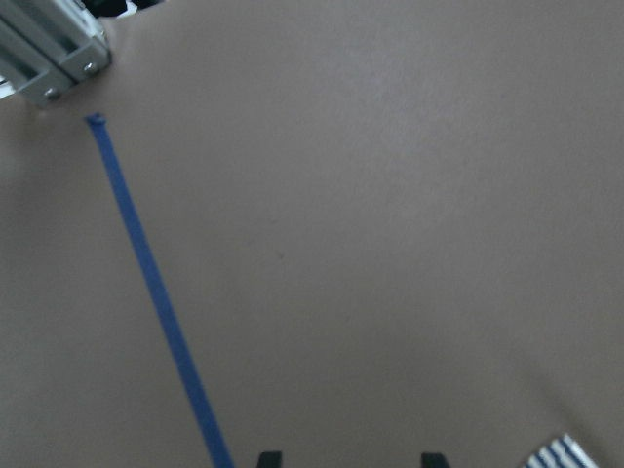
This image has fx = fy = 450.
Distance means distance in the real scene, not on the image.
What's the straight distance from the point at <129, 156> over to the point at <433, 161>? About 7.7 inches.
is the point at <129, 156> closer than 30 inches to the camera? Yes.
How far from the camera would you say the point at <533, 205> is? 9.1 inches.
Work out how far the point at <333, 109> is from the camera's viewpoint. Its depth is about 10.8 inches.
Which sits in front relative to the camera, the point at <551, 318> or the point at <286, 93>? Pretty sure it's the point at <551, 318>.
